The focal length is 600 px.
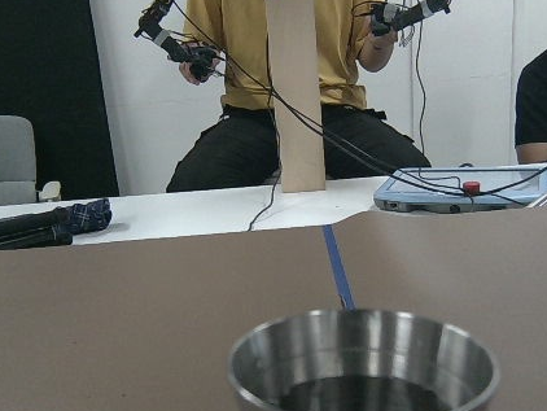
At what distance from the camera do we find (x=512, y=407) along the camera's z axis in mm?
310

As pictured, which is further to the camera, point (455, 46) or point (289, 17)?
point (455, 46)

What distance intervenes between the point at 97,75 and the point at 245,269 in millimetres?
1974

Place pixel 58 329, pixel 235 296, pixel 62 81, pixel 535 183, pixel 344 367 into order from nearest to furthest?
pixel 344 367
pixel 58 329
pixel 235 296
pixel 535 183
pixel 62 81

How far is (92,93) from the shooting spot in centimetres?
235.0

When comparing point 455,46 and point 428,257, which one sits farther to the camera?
point 455,46

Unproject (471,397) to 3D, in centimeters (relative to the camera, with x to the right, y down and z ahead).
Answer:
(7.0, 6.8, 20.7)

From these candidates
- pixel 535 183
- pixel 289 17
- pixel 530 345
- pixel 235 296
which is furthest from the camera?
pixel 289 17

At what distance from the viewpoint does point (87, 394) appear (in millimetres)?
365

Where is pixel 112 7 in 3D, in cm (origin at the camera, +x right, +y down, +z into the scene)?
(-62.0, -76.3, 240.0)

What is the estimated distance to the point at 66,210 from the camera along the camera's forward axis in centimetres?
106.4

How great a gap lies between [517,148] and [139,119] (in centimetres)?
154.0

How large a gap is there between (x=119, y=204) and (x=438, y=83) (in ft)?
5.36

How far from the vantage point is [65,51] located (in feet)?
7.58

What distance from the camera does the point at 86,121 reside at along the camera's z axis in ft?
7.78

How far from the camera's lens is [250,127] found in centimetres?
158.1

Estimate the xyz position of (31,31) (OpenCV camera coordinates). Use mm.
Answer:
(-882, -634, 2287)

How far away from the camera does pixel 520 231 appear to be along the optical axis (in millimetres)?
582

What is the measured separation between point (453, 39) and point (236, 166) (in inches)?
55.00

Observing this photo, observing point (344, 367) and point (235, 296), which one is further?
point (235, 296)

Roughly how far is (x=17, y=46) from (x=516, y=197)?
1969mm

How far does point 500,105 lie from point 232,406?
8.020ft

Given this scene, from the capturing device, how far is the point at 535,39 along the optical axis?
244.9 cm
